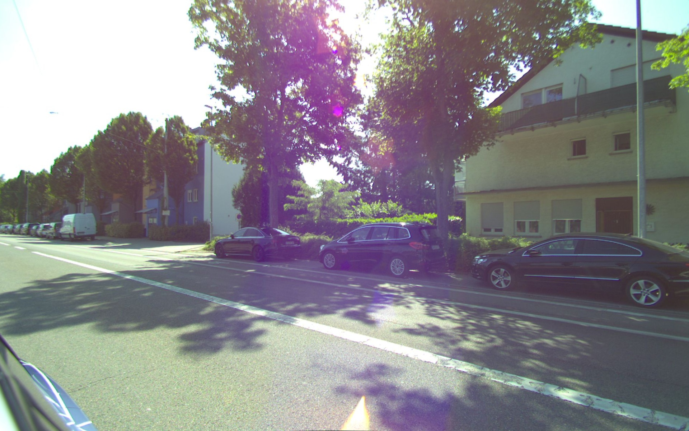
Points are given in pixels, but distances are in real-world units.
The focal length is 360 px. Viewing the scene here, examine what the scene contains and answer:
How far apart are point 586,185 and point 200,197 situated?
101ft

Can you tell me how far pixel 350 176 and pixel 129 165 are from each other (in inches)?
905

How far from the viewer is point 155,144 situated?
32424mm

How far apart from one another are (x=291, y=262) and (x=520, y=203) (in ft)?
39.4

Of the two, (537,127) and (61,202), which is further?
(61,202)

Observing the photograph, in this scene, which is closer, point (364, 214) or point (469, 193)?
point (469, 193)

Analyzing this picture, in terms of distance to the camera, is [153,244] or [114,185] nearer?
[153,244]

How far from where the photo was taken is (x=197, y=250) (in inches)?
873

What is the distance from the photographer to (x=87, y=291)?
7.57 meters

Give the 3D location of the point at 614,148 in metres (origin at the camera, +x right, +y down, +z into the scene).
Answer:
(11.98, -2.76, 15.54)

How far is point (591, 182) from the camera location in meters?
16.0

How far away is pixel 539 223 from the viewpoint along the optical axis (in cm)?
1763

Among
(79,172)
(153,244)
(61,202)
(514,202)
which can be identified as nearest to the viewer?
(514,202)

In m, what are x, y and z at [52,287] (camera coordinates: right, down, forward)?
(-6.57, 1.63, 8.20)

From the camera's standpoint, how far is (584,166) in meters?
16.2

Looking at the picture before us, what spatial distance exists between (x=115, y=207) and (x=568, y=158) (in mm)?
46655

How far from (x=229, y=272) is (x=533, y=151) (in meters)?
15.5

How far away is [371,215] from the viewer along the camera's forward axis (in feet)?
82.7

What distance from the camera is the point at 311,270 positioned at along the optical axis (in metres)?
12.6

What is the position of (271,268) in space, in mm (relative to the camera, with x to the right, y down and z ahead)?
(-2426, 1899, 12823)

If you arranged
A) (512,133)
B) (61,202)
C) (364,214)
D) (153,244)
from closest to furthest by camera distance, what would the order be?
(512,133)
(364,214)
(153,244)
(61,202)

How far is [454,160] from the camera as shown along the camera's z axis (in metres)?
12.7

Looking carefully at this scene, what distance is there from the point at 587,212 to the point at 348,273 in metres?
11.8
